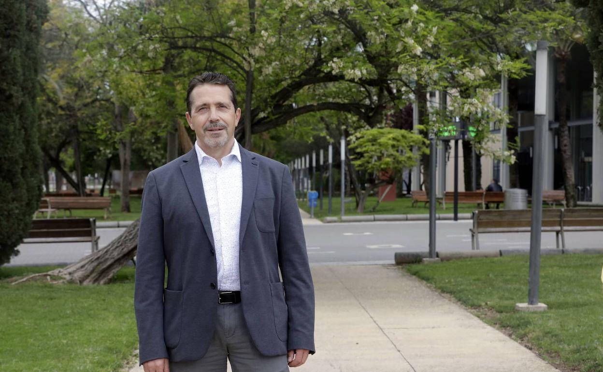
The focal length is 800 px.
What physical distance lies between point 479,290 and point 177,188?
25.0ft

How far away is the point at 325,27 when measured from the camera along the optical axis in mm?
11672

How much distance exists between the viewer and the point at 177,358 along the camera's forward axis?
10.0 feet

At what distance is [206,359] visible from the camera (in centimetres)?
309

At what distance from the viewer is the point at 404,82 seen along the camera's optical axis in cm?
1181

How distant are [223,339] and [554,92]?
35903 mm

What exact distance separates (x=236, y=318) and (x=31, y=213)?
29.6 ft

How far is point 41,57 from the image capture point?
473 inches

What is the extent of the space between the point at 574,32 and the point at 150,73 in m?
11.5

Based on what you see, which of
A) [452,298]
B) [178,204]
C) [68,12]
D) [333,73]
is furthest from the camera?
[68,12]

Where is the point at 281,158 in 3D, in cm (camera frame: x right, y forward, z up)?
(-154, 6112, 210)

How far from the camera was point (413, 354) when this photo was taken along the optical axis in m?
6.77

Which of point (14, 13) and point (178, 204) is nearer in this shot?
point (178, 204)

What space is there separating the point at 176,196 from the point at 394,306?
6725 millimetres

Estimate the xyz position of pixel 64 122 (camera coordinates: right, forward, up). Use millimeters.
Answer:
(-11032, 36938, 2929)

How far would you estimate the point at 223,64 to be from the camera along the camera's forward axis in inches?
567

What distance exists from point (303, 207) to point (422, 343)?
101 ft

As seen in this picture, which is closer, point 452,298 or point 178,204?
point 178,204

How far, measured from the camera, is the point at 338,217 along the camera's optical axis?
26781 millimetres

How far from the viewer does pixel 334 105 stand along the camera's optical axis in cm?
1402

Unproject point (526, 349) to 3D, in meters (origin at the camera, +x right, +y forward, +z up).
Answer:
(1.95, 6.89, -1.42)

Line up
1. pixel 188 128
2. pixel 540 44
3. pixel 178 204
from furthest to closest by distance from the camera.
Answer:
pixel 188 128 → pixel 540 44 → pixel 178 204

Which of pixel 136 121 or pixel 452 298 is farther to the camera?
pixel 136 121
